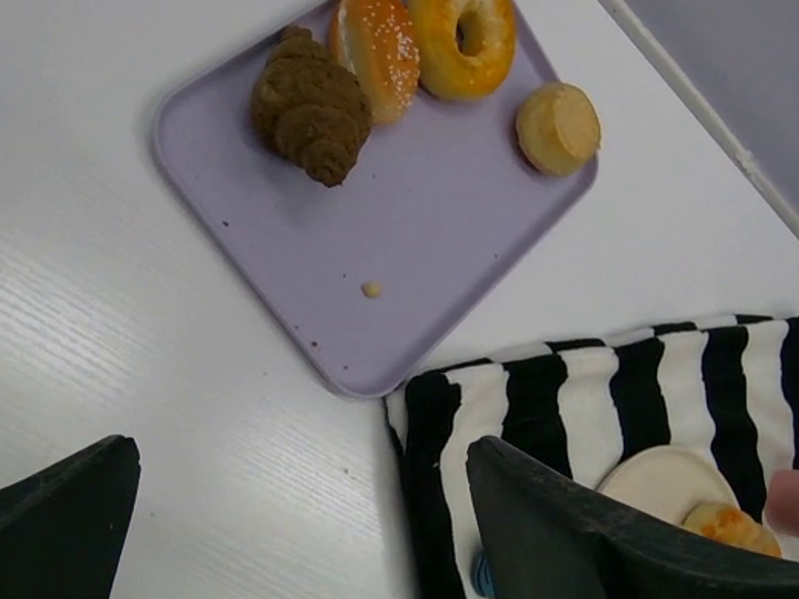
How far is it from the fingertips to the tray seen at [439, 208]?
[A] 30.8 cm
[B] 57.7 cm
A
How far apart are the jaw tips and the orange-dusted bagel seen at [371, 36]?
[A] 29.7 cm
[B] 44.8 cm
A
